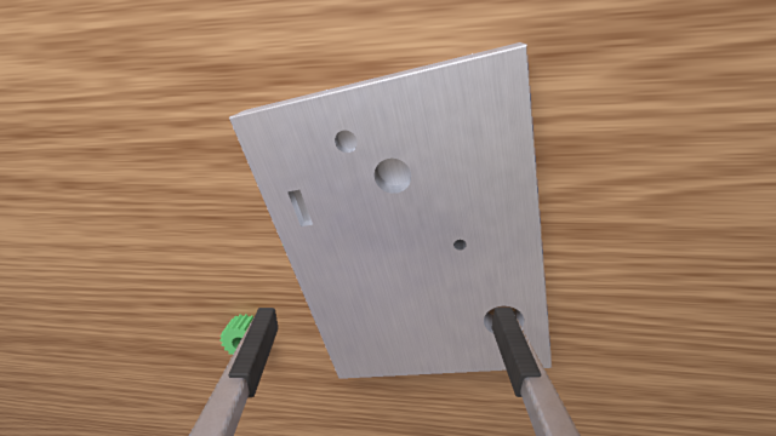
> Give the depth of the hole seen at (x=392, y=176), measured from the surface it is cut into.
1 cm
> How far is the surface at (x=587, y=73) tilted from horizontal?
0 degrees
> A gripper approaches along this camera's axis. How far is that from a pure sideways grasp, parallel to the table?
61 degrees
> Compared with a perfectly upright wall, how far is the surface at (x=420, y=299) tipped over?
90 degrees
